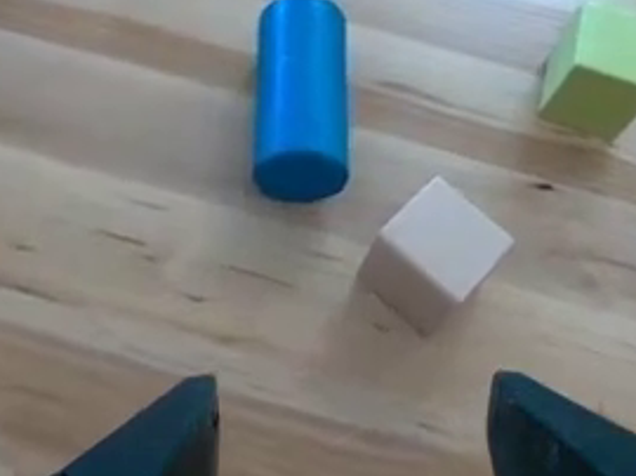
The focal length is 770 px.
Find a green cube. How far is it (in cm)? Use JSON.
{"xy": [608, 57], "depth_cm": 25.4}
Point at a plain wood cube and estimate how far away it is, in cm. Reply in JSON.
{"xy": [441, 246], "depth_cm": 21.8}
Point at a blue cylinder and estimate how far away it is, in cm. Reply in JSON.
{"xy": [305, 53], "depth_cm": 24.2}
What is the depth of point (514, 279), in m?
0.251
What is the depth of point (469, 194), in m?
0.262
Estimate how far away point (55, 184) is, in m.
0.245
